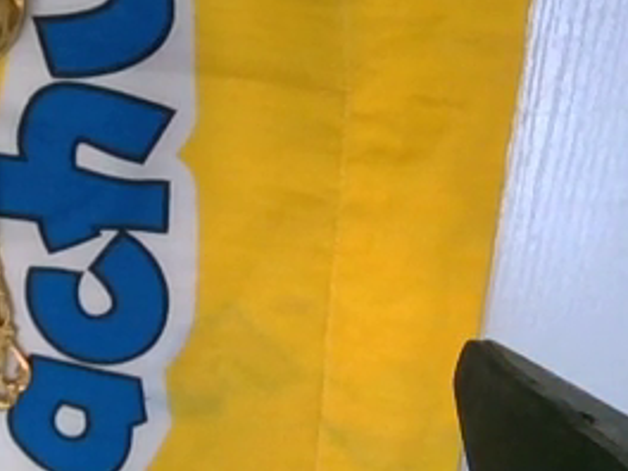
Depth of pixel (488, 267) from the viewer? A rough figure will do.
27 cm
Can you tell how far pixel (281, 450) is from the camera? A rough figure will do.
30 cm
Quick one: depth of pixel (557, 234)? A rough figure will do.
27 cm
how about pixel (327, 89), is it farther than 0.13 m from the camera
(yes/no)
yes
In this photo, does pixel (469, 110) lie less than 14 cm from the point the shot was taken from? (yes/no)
no
